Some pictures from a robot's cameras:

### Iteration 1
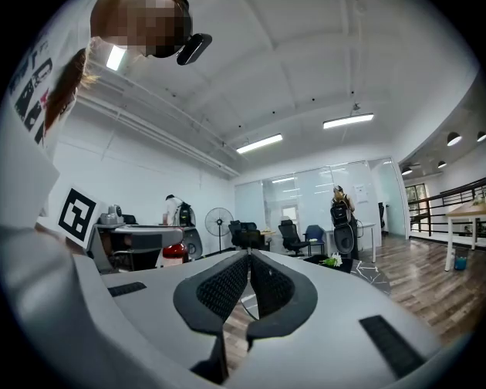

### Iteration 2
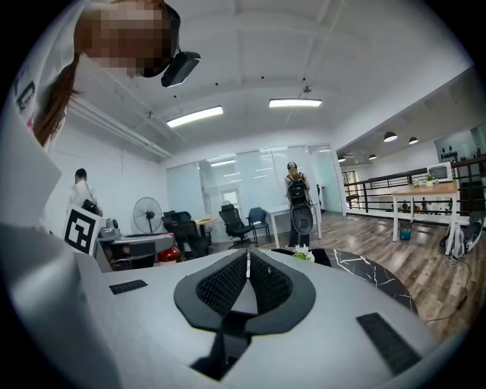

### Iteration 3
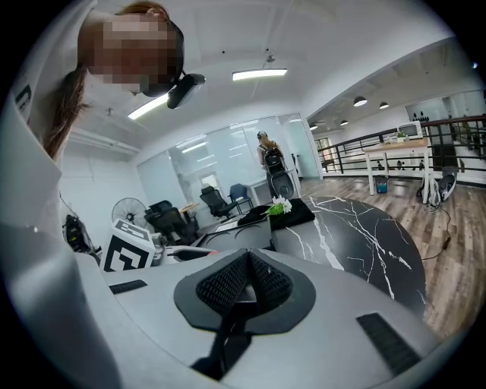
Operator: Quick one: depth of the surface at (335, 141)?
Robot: 13.8 feet
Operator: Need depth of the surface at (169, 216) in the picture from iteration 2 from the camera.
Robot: 8.6 feet
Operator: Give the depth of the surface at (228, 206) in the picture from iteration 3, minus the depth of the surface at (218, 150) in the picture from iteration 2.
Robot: -2.0 feet
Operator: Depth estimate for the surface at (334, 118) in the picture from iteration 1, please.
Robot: 7.6 feet
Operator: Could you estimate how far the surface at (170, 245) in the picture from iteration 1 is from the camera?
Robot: 0.5 feet
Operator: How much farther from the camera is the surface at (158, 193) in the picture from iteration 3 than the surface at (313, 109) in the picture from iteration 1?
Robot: 1.7 feet
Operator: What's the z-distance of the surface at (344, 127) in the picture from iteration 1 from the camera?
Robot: 8.3 feet
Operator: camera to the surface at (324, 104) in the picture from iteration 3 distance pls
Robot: 7.5 feet
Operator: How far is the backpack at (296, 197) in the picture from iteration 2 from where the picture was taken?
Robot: 5.8 feet
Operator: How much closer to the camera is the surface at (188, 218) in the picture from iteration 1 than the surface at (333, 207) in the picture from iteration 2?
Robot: 5.8 feet
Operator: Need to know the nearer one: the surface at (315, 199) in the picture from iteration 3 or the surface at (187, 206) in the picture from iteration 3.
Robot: the surface at (315, 199) in the picture from iteration 3
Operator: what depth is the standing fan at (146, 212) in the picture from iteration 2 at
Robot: 6.7 feet
